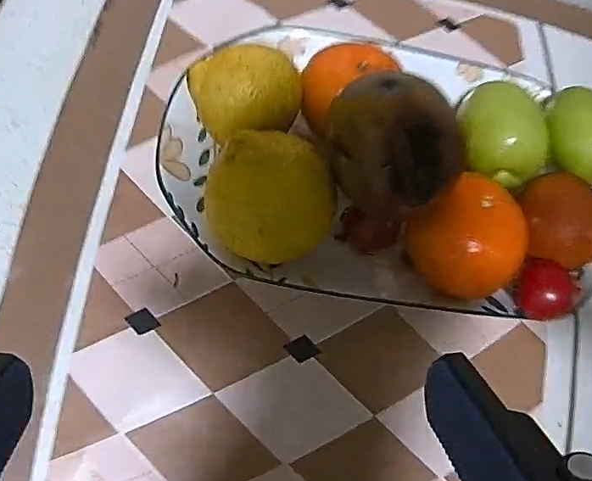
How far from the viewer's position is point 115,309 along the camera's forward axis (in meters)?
0.261

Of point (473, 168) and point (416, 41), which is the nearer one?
point (473, 168)

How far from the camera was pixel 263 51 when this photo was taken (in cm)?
24.9

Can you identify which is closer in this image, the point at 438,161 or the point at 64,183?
the point at 438,161

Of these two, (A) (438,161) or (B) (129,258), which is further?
(B) (129,258)

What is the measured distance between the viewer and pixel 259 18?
334 mm

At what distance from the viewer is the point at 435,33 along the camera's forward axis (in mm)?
347

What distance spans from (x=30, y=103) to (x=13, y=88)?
0.020 meters

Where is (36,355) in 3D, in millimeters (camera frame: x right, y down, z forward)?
(-136, 64, 247)

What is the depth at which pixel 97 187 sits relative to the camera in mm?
282

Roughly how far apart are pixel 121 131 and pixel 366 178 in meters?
0.162

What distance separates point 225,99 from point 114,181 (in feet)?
0.291

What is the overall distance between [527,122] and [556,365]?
140 mm

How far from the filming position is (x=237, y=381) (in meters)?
0.257

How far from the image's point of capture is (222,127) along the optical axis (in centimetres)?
24.8

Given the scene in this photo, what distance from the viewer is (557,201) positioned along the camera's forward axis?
24.7 centimetres

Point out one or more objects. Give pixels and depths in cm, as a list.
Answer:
- brown fruit [393, 142]: 19.9 cm
- small red fruit [546, 288]: 23.9 cm
- patterned white plate [175, 151]: 26.6 cm

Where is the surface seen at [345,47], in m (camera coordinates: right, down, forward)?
(0.029, -0.103, 0.267)
